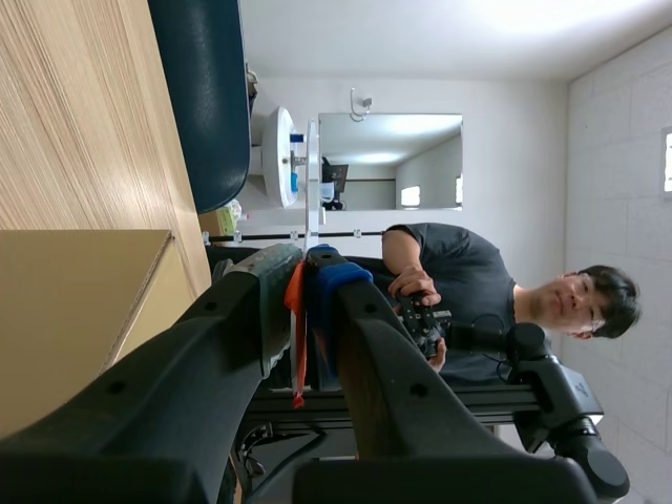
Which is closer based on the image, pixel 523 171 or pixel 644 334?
pixel 644 334

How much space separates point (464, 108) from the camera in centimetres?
255.0

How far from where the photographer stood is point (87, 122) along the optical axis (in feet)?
0.982

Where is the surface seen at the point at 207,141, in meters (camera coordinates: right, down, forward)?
(-0.179, -0.143, 0.542)

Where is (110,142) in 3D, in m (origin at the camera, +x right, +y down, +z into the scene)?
(-0.189, -0.088, 0.333)

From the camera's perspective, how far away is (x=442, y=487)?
0.134 ft

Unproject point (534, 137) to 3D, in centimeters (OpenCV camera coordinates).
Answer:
(121.4, -70.9, 257.5)

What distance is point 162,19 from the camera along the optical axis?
443 mm

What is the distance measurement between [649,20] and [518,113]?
812 mm

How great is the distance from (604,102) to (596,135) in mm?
181

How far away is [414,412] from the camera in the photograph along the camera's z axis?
6.0 cm

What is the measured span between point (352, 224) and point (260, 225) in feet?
1.905

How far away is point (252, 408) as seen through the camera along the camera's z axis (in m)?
0.835

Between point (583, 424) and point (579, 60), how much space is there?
7.071ft

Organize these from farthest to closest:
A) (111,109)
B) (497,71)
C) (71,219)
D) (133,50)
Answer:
(497,71) > (133,50) > (111,109) > (71,219)

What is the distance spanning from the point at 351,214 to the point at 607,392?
1.806m

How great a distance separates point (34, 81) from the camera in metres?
0.241

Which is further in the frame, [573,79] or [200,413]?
[573,79]

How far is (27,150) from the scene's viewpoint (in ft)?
0.775

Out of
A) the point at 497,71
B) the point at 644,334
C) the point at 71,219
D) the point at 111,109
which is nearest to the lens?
the point at 71,219

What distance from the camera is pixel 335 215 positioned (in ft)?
8.577

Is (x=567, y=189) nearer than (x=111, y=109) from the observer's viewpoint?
No

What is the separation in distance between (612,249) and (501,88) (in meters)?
1.157
